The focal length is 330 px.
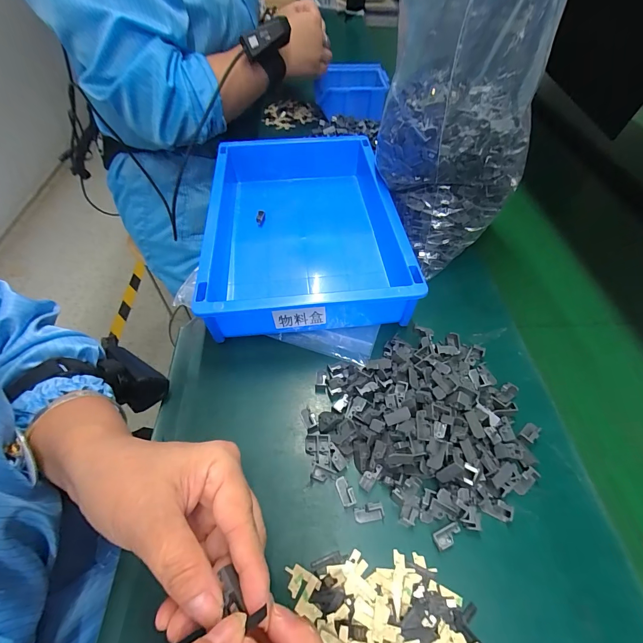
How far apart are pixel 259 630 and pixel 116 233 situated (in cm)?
182.7

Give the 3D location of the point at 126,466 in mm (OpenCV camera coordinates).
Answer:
(-100, 74, 170)

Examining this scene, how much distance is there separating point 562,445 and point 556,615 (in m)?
0.12

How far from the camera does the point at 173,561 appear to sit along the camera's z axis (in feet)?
0.49

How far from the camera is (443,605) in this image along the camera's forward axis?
0.22 m

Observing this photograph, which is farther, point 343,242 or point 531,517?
point 343,242

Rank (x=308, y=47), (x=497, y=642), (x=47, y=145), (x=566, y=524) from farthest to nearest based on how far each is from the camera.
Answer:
(x=47, y=145)
(x=308, y=47)
(x=566, y=524)
(x=497, y=642)

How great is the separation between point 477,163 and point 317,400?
275 mm

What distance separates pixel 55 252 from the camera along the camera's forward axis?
61.31 inches

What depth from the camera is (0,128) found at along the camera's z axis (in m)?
1.37

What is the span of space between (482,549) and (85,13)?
2.190 ft

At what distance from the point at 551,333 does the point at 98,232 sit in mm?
1870

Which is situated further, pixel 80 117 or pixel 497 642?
pixel 80 117

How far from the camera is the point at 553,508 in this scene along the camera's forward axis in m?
0.25

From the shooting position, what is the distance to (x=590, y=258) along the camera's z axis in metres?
0.65

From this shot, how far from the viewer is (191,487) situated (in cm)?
17.0

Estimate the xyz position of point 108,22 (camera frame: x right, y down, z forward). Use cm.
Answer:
(-24.7, -34.7, 38.4)

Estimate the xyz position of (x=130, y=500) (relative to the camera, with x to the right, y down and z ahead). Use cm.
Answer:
(-9.0, 8.5, 15.6)

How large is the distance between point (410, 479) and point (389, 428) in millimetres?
40

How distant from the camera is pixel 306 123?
2.159ft

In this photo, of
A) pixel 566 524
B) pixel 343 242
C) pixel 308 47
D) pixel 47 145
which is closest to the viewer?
pixel 566 524

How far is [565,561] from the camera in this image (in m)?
0.23
